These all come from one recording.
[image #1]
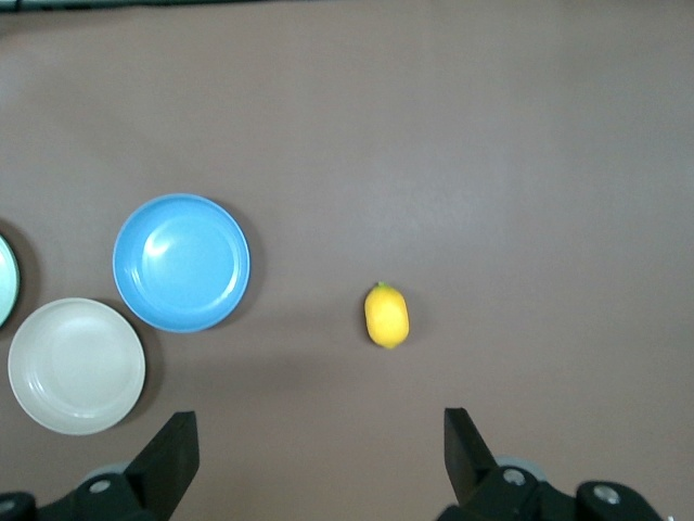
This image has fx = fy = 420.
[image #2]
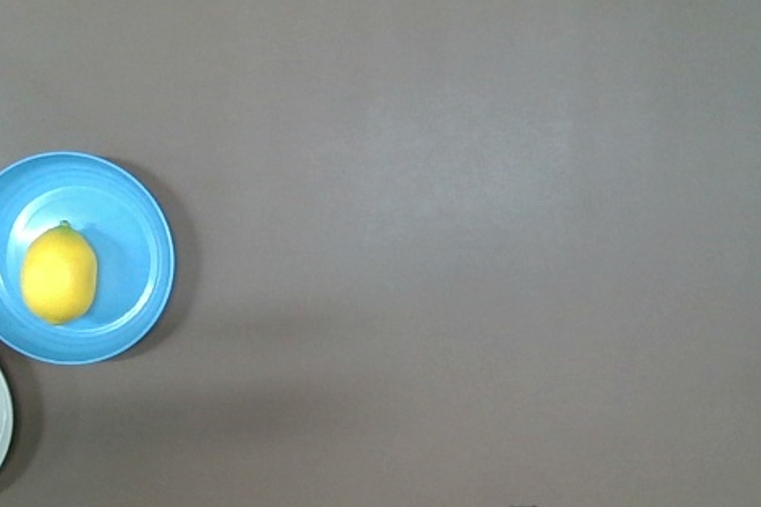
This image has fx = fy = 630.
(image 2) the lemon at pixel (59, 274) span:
3.4 in
